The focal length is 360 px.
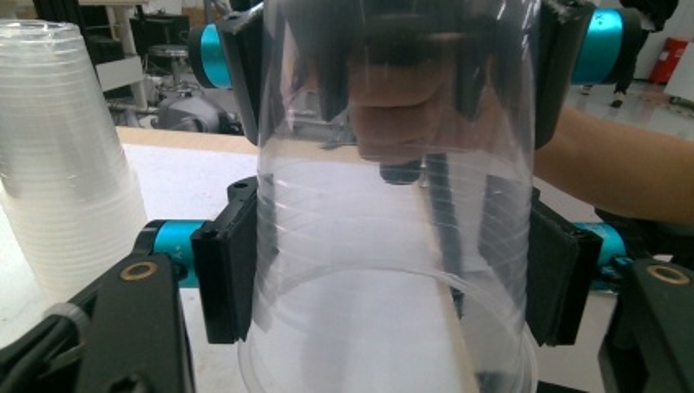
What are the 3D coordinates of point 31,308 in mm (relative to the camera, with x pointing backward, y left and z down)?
(-248, 222, 79)

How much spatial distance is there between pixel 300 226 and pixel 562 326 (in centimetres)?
6.8

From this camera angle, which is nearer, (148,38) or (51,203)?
(51,203)

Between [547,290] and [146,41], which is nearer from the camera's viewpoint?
[547,290]

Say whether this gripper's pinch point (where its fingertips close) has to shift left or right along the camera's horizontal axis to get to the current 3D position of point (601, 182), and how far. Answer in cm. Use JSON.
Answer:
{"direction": "right", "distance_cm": 20.8}

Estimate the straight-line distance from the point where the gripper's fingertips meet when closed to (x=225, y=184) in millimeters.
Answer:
361

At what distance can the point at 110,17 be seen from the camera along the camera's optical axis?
268.4 centimetres

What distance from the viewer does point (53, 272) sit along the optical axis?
0.713 ft

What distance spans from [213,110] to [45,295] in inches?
84.50

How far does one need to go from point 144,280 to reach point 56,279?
0.691 ft

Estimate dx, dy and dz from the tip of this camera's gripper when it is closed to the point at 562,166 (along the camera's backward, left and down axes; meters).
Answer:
(-0.188, -0.174, -0.033)

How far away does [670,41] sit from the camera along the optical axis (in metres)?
3.537

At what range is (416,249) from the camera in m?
0.080

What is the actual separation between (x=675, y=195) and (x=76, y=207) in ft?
1.464

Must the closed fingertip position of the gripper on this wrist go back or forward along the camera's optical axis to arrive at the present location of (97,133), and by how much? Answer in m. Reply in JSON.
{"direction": "forward", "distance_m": 0.101}

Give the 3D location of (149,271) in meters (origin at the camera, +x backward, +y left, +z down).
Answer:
(-0.071, 0.040, 0.015)

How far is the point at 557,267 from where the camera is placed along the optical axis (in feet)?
0.274

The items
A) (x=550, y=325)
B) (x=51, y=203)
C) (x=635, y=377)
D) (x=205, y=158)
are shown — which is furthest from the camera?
(x=205, y=158)

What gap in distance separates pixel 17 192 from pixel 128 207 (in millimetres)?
56

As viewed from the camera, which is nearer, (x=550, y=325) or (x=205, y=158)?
(x=550, y=325)

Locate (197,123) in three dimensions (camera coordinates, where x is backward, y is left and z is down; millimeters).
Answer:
(-2101, 889, -433)

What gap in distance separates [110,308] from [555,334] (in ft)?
0.318

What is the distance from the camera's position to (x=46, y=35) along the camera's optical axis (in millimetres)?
189

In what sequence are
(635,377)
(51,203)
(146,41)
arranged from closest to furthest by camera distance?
(635,377) < (51,203) < (146,41)

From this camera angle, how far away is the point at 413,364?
8.4cm

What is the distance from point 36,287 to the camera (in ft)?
0.870

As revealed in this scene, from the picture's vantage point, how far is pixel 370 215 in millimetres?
79
